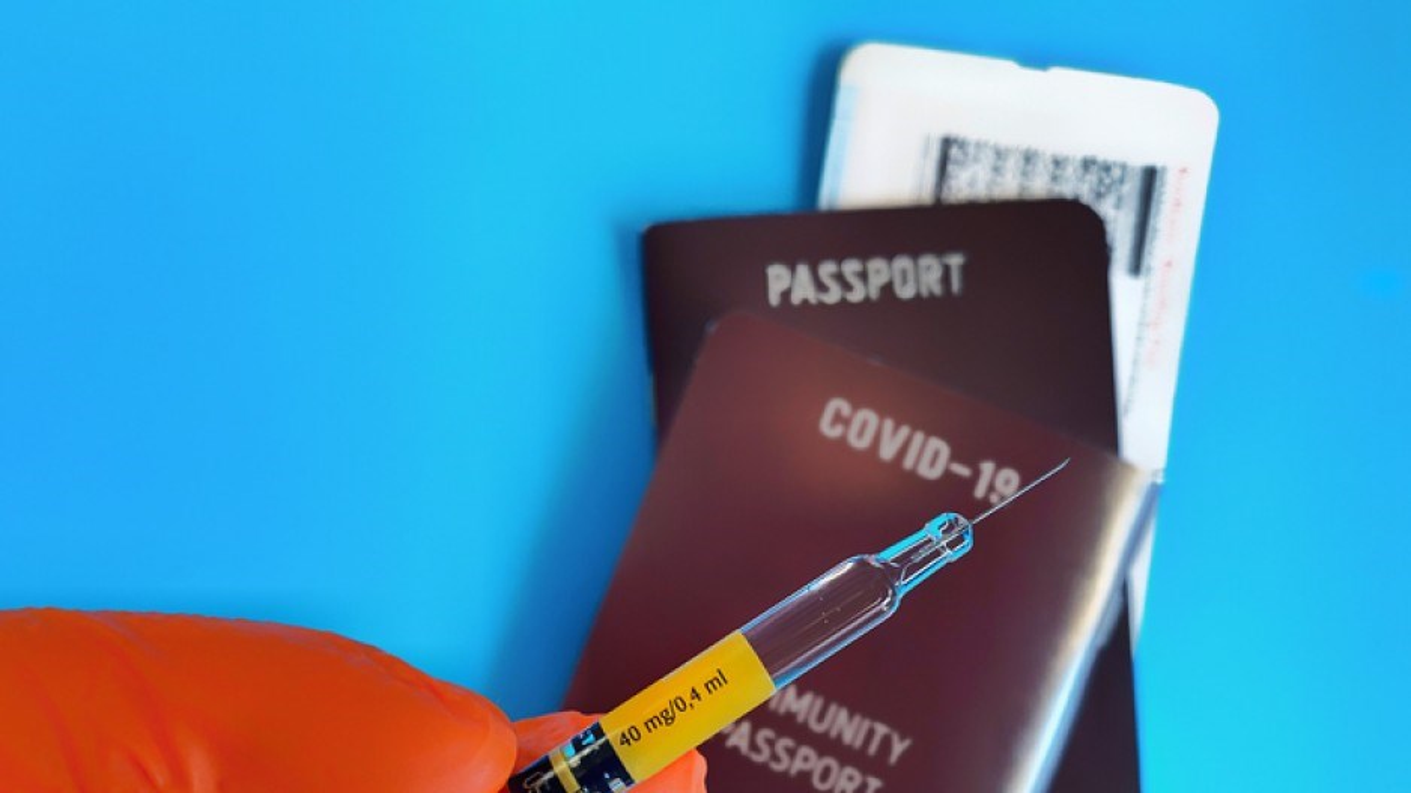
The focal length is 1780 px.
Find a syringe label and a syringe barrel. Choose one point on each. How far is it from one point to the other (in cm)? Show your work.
Syringe label: pixel (688, 706), depth ≈ 17.0 cm
Syringe barrel: pixel (852, 601), depth ≈ 17.4 cm
Difference in the image plane ≈ 1.9 cm
Depth difference = 17.4 − 17.0 = 0.4 cm
Total distance = √(difference in the image plane² + depth difference²) = √(1.9² + 0.4²) = 1.9 cm
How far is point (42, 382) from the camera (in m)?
0.196
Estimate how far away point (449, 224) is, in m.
0.202
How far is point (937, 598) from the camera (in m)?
0.202
